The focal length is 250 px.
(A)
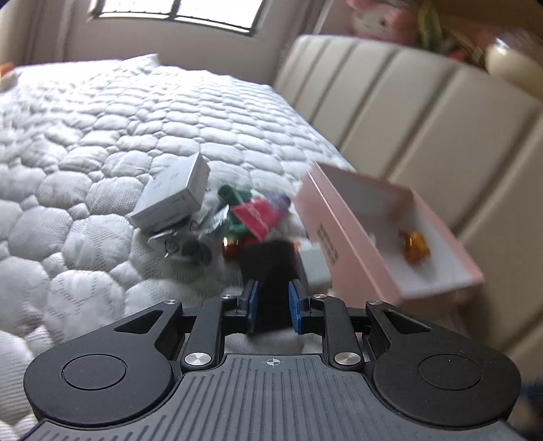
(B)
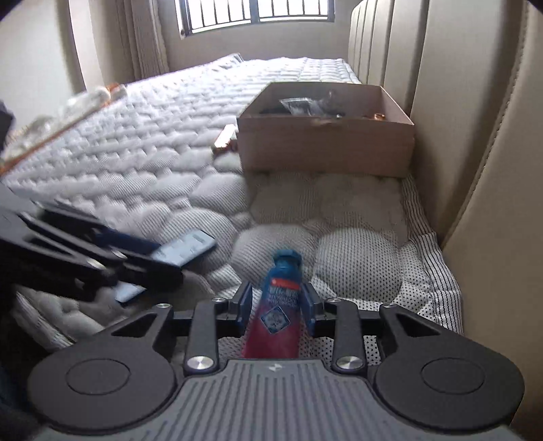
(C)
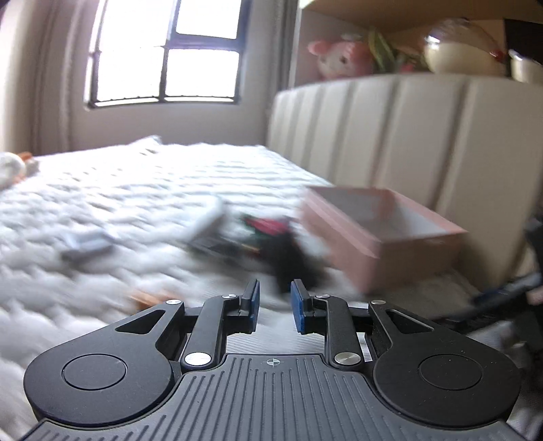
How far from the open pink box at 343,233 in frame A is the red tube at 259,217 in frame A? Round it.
8 centimetres.
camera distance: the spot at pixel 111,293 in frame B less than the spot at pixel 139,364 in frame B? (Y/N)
N.
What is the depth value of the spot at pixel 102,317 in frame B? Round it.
17 centimetres.
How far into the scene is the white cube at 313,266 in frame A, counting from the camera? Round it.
22 centimetres.
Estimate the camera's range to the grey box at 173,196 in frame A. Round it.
20 centimetres.
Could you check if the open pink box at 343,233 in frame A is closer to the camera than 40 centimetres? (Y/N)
Y.
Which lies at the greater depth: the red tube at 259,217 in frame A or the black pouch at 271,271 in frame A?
The red tube.
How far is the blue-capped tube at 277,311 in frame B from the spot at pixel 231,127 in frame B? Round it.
35 centimetres.
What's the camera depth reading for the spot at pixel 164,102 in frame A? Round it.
52 centimetres.
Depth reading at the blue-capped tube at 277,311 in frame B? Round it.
13 centimetres.
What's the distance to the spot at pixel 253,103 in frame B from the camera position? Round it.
31 centimetres.
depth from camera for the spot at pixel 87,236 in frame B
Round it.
15 centimetres.
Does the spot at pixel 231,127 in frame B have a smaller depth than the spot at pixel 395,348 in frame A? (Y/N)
N.
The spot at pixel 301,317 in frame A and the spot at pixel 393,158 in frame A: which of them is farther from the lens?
The spot at pixel 393,158 in frame A.
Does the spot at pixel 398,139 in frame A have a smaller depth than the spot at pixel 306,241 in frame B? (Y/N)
N.
